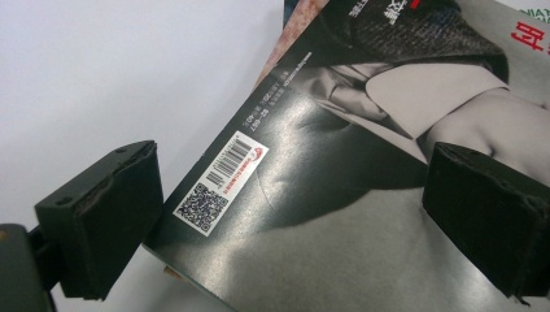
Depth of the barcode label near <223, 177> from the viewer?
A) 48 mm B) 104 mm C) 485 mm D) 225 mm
B
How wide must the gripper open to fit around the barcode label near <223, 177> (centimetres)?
1.4 cm
